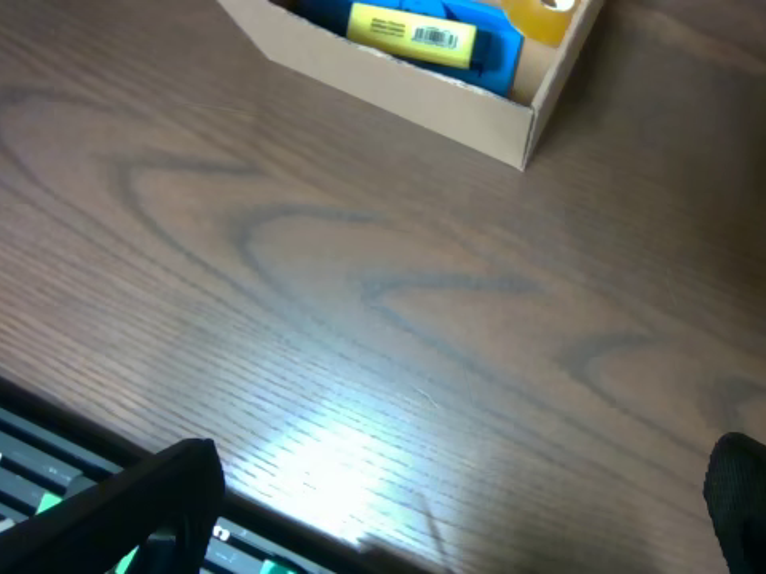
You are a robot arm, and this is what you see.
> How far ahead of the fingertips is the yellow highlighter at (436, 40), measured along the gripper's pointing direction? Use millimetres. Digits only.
264
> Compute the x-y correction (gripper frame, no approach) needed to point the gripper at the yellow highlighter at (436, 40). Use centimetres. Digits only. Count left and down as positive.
1.5, -7.6
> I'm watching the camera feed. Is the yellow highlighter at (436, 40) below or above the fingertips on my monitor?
above
